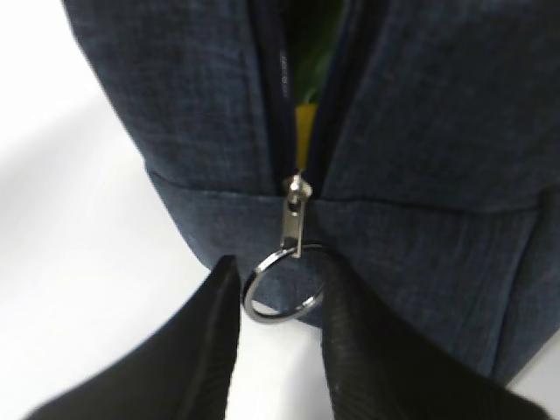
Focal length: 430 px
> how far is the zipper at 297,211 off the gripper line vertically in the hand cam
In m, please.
up 0.026
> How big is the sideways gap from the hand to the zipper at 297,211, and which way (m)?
right 0.005
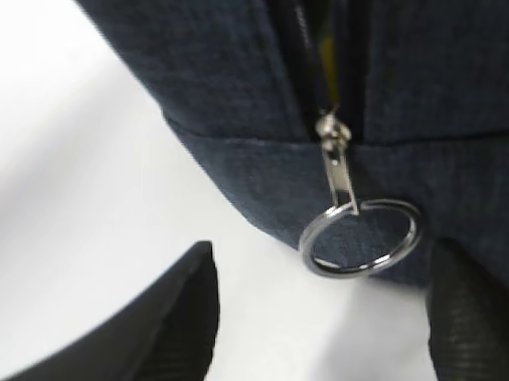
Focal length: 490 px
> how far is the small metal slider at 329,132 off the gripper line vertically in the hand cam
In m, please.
up 0.040
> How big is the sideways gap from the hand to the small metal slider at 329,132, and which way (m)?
right 0.002
